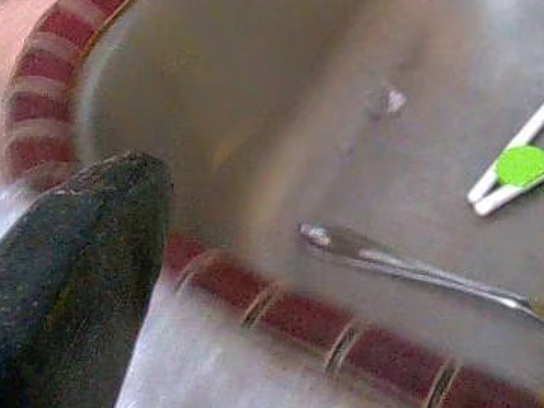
What's the camera depth reading for the metal spoon at 428,269?
=> About 291 mm.
The spot at pixel 124,292: more than 60 mm from the lens or not? Return a boolean.
=> True
Can you estimate how far the spot at pixel 239,393 is from the metal spoon at 428,269?
=> About 213 mm.
depth from camera for the spot at pixel 375,15
=> About 353 mm.
From the viewpoint of this shot, is the spot at pixel 88,327 under 44 mm away? Return a boolean.
=> False
Is the spot at pixel 115,0 more remote from the camera than the spot at pixel 538,94? Return a boolean.
=> False
For this image, determine the depth of the spot at pixel 442,130.
=> About 324 mm.
Tell me how far into the scene the spot at pixel 239,393 sits, measured from the camera.
=> About 94 mm.
